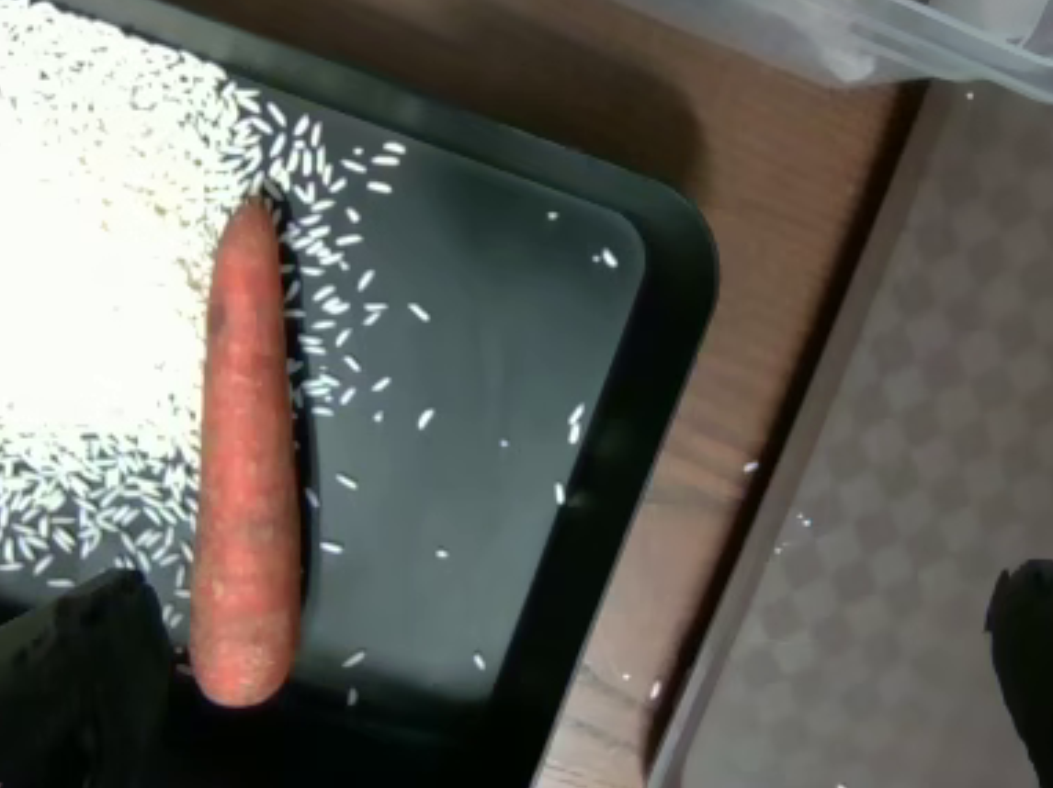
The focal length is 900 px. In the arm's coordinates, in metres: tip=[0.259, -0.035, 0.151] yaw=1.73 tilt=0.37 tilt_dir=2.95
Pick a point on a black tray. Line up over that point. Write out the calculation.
Black tray: pixel (560, 334)
Going straight down, the gripper lands at: (492, 357)
Error right in the image ≈ 0.019 m
Error up in the image ≈ 0.007 m
Image right, in the arm's axes = (cos(yaw), sin(yaw)) = (cos(1.73), sin(1.73)) = (-0.159, 0.987)
Image up, in the arm's axes = (-sin(yaw), cos(yaw)) = (-0.987, -0.159)
Move = error right · image right + error up · image up = 0.019 · (-0.159, 0.987) + 0.007 · (-0.987, -0.159) = (-0.010, 0.018) m
Goal = tip + move = (0.259, -0.035) + (-0.010, 0.018) = (0.249, -0.017) m
Distance to move = √((-0.010)² + 0.018²) = 0.021 m
Lined up already (within 0.02 m)? 0.021 ≥ 0.02, so no
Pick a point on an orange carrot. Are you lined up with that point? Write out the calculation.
Orange carrot: pixel (249, 513)
Going straight down, the gripper lands at: (492, 357)
Error right in the image ≈ -0.062 m
Error up in the image ≈ -0.036 m
Image right, in the arm's axes = (cos(yaw), sin(yaw)) = (cos(1.73), sin(1.73)) = (-0.159, 0.987)
Image up, in the arm's axes = (-sin(yaw), cos(yaw)) = (-0.987, -0.159)
Move = error right · image right + error up · image up = -0.062 · (-0.159, 0.987) + (-0.036) · (-0.987, -0.159) = (0.045, -0.055) m
Goal = tip + move = (0.259, -0.035) + (0.045, -0.055) = (0.304, -0.090) m
Distance to move = √(0.045² + (-0.055)²) = 0.071 m
Lined up (within 0.02 m)? 0.071 ≥ 0.02, so no
